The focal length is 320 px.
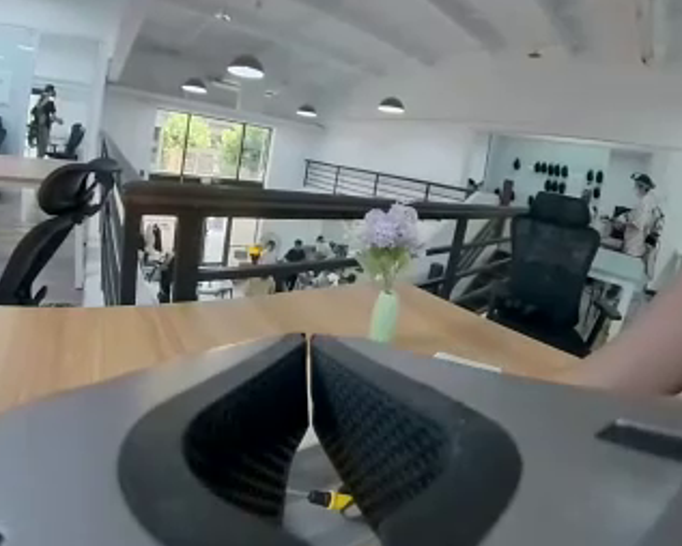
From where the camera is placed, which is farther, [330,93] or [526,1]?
[330,93]

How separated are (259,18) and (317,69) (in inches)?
68.21

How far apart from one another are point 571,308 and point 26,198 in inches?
212.82

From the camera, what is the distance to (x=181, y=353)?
1.892 ft

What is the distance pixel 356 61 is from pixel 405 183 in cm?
270.3

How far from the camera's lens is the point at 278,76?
558.2cm

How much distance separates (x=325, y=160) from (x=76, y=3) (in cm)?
537.1

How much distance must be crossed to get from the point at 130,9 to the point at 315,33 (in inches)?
155.22

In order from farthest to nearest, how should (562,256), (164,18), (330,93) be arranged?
(330,93), (164,18), (562,256)

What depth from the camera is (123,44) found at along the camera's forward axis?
2.67 meters

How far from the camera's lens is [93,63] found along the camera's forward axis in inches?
128.58

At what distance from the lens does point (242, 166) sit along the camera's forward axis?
5784 millimetres

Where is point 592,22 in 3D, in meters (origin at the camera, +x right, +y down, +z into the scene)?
(3.627, -3.108, 3.024)

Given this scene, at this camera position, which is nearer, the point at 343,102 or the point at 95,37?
the point at 95,37

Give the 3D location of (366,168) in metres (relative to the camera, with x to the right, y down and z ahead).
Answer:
(0.538, -2.033, 6.206)

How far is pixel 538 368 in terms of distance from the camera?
752mm

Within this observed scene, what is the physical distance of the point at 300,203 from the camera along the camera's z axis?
0.94 meters

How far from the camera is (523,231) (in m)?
1.82

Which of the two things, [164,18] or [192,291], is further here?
[164,18]

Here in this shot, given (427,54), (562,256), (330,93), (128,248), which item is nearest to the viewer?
(128,248)

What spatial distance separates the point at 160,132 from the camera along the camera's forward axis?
16.067ft

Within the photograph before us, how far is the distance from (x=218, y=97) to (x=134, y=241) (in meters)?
5.84

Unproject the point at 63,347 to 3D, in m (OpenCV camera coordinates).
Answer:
(-0.476, 0.162, 0.476)
